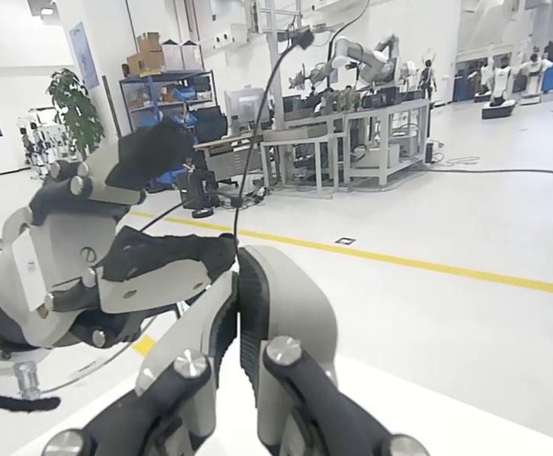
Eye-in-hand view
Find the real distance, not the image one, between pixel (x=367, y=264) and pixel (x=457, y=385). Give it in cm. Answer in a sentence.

The direct distance between pixel (x=367, y=264) and pixel (x=457, y=385) works out to 106 centimetres.

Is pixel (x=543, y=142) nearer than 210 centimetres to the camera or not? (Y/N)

N

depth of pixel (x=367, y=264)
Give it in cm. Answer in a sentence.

The depth of pixel (x=367, y=264) is 231 centimetres.

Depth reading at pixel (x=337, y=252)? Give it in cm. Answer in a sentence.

The depth of pixel (x=337, y=252) is 253 centimetres.

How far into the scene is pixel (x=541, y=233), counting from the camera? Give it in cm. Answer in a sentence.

In this image, the depth of pixel (x=541, y=233) is roughly 246 centimetres.

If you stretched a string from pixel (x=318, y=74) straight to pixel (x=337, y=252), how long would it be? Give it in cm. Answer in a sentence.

The distance separating pixel (x=318, y=74) and pixel (x=337, y=252) is roughly 221 centimetres.

